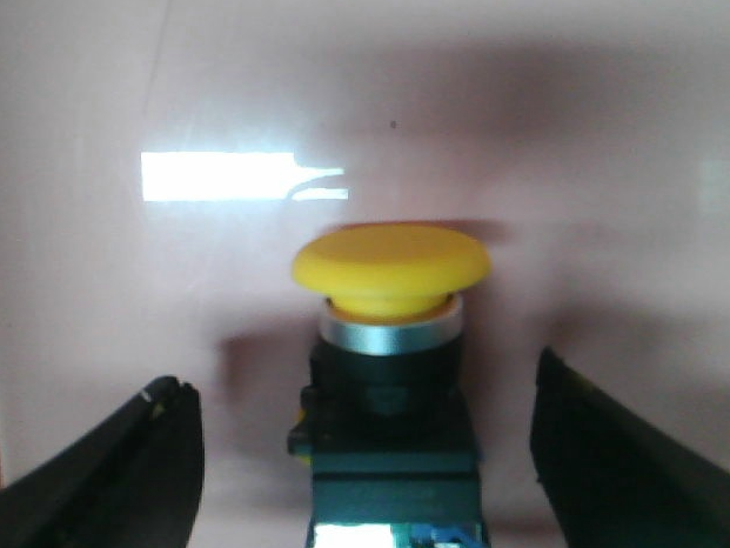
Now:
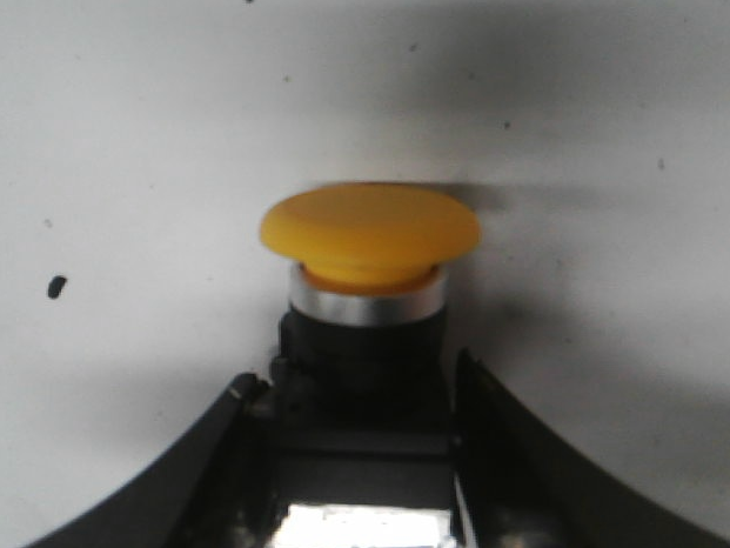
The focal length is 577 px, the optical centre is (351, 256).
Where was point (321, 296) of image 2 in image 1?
moved
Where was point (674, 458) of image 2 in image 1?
out of view
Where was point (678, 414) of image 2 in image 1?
out of view
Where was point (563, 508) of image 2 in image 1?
on the gripper
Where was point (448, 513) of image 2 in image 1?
moved
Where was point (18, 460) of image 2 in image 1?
out of view
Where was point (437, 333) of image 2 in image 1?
on the gripper
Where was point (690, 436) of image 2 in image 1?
out of view
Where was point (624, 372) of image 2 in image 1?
out of view
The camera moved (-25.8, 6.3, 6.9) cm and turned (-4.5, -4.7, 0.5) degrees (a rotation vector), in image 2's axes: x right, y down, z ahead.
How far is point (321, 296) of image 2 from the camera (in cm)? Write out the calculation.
Match in image 1: it moved, so can't triangulate
Depth by eye ≈ 9.4 cm
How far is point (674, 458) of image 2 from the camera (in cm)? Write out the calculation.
Match in image 1: out of view, so can't triangulate
Depth by eye ≈ 12.5 cm
